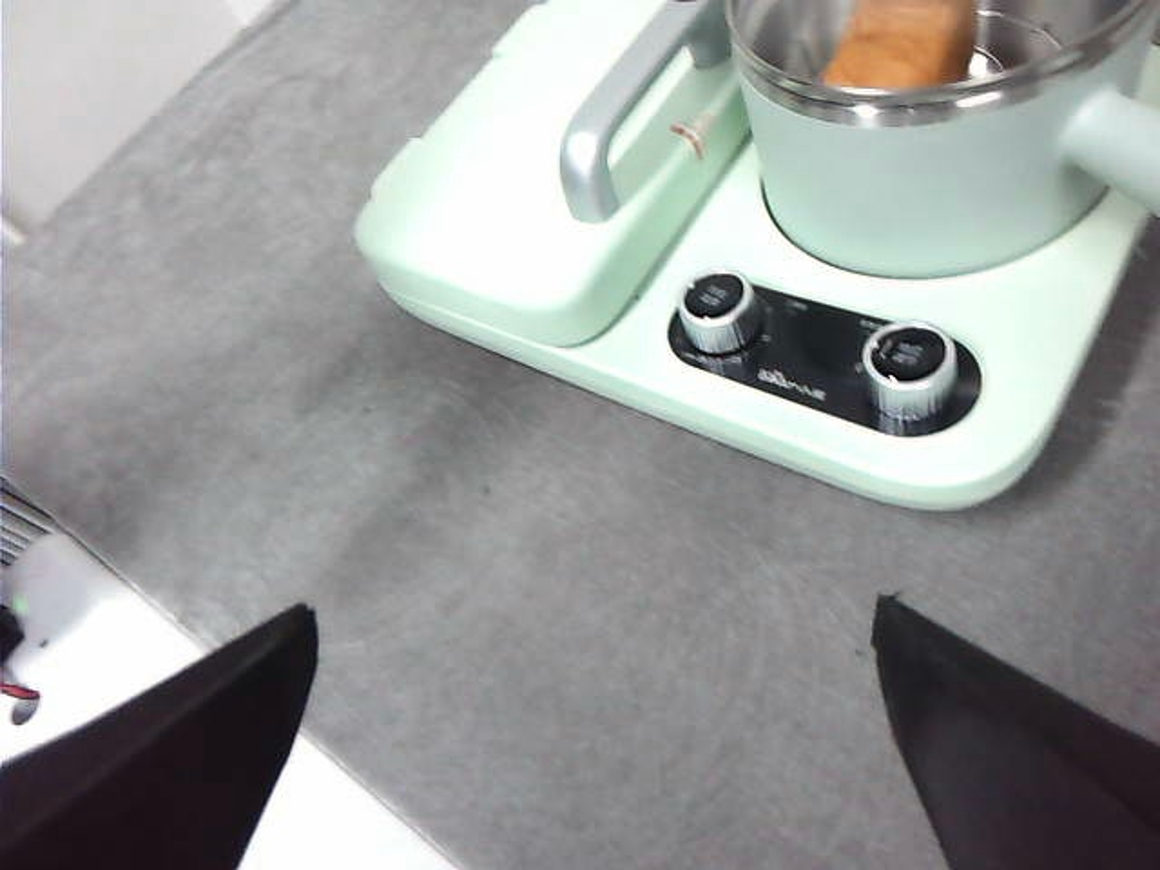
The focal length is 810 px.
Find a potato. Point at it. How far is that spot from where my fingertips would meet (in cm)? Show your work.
Where the fingertips would meet: pixel (601, 628), depth ≈ 12.3 cm
Potato: pixel (901, 40), depth ≈ 30.7 cm
Forward = object depth - fingertip depth = 30.7 - 12.3 = 18.4 cm
Right of the fingertips ≈ 11.4 cm
Down from the fingertips ≈ -17.6 cm
Straight-line distance = √(forward² + right² + down²) = √(18.4² + 11.4² + (-17.6)²) = 27.9 cm
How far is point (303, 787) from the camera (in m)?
0.375
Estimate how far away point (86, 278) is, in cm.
68.1
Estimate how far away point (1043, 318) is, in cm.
32.0
